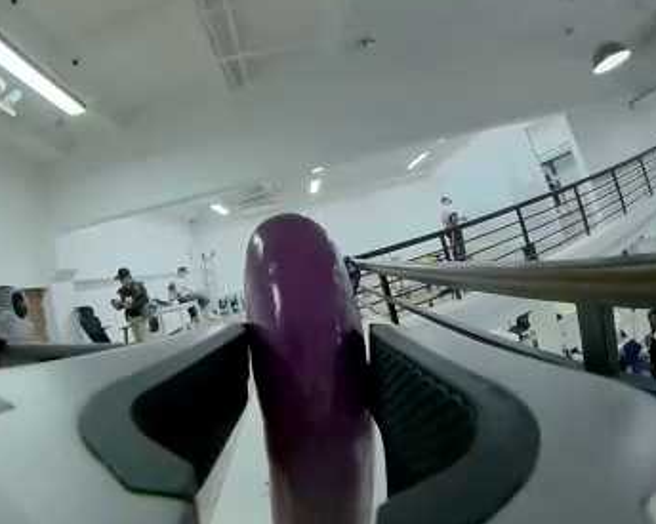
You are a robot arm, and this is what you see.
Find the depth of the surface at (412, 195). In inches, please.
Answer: 217.9in
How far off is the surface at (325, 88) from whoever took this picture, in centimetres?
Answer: 296.3cm
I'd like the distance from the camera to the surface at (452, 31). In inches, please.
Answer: 113.5in
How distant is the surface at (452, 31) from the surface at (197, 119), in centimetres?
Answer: 357.0cm
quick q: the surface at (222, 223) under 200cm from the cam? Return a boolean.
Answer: False
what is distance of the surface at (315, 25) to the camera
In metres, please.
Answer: 2.366m
